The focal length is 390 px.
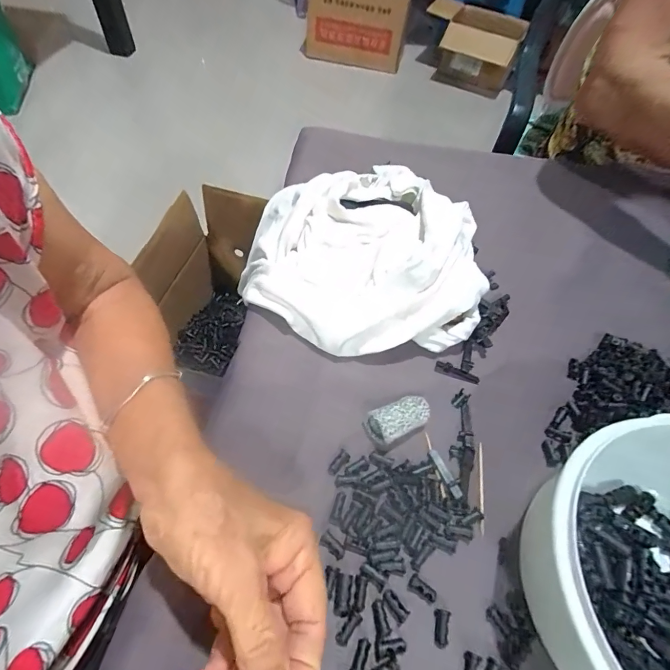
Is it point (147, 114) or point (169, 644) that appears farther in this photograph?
point (147, 114)

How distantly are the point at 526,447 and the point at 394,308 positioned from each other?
5.51 inches

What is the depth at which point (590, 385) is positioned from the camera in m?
0.31

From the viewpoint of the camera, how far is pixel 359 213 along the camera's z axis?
366 mm

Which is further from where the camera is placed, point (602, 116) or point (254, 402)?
point (602, 116)

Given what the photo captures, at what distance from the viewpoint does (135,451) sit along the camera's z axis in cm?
21.7

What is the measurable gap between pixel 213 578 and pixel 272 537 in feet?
0.10

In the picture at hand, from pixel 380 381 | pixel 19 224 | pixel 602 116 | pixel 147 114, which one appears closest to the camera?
pixel 19 224

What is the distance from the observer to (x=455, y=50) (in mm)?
1523

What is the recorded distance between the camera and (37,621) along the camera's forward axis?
22.2 cm

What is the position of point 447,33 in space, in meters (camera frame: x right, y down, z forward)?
(0.430, -1.154, 1.507)

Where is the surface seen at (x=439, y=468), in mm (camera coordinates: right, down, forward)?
(72, 92, 272)

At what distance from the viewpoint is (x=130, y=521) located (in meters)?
0.28

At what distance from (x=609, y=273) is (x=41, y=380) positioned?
47.2 centimetres

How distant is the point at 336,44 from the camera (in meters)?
1.66

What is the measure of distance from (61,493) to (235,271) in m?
0.72

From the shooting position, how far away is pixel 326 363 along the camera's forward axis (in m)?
0.32

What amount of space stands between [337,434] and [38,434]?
17.5 centimetres

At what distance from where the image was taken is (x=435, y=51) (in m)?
1.60

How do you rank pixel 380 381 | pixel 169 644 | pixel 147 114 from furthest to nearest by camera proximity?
pixel 147 114 → pixel 380 381 → pixel 169 644

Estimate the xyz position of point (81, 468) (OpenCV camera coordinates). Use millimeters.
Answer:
(-144, 75, 223)

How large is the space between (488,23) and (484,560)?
70.28 inches
